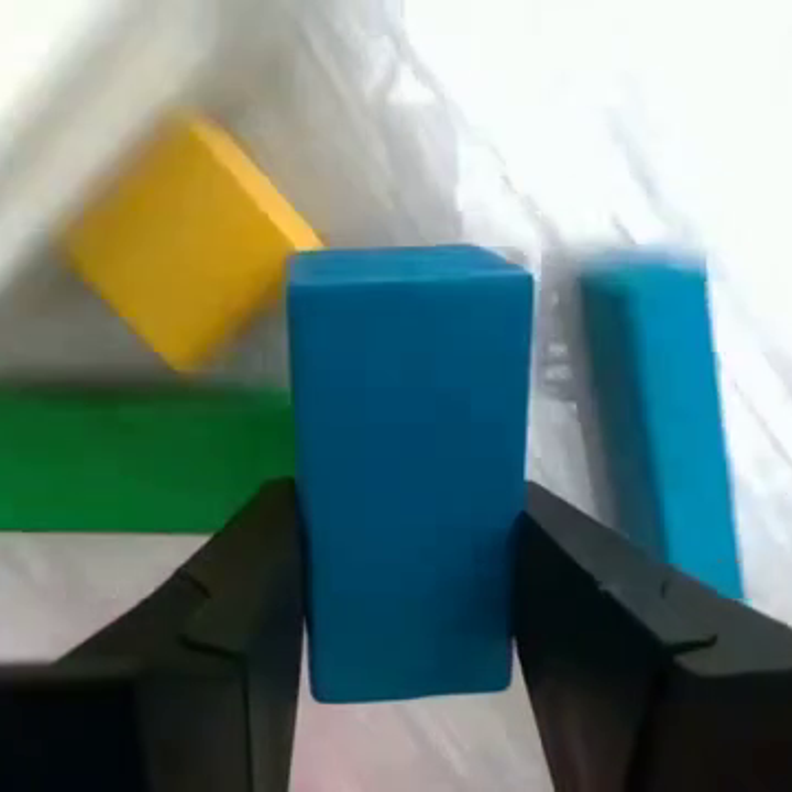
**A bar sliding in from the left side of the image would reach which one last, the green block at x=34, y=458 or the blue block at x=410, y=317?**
the blue block

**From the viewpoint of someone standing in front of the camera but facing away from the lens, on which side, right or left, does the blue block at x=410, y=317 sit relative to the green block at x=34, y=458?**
right

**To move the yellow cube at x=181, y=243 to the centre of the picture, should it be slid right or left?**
right

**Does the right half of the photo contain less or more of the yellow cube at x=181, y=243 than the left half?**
less

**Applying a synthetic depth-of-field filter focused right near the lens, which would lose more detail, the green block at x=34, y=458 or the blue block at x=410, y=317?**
the green block

